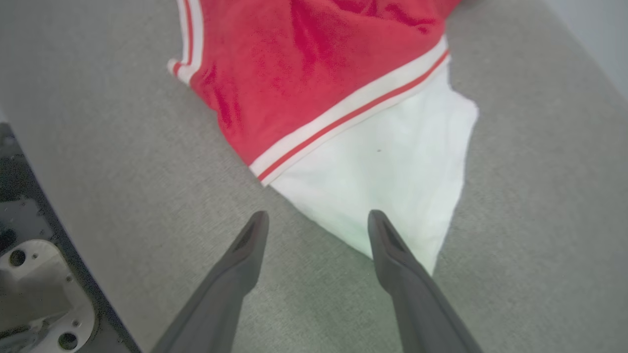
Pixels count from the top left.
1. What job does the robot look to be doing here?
It looks to be handling a garment on a flat surface, maybe to fold or straighten it.
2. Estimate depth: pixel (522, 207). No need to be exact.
19 centimeters
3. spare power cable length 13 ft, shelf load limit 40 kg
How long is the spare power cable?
13 ft
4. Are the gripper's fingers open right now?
Yes, they're apart.
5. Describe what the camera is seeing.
A red and white garment with striped trim lies on a plain grey surface, with two dark gripper fingers reaching in from the bottom and a metal part at the lower left.
